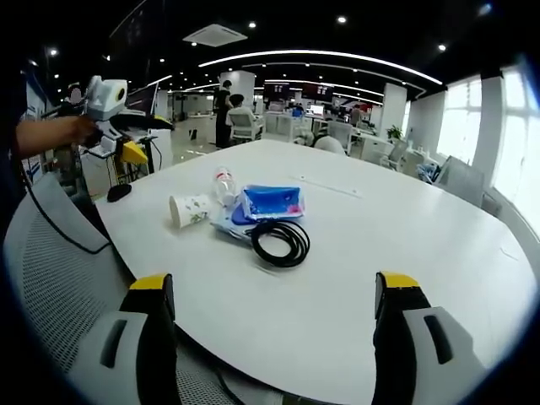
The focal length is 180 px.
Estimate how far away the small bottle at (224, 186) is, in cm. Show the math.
Actual size ≈ 5.7 cm
Edge pixels: (214, 189), (235, 185)
Apparent size = √((235 - 214)² + (189 - 185)²) = 21 px
Distance from the camera = focal length · actual size / apparent size = 180 · 5.7 / 21 = 48.9 cm
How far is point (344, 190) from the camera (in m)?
0.60
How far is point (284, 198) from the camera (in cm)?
42.1
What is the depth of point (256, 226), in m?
0.35
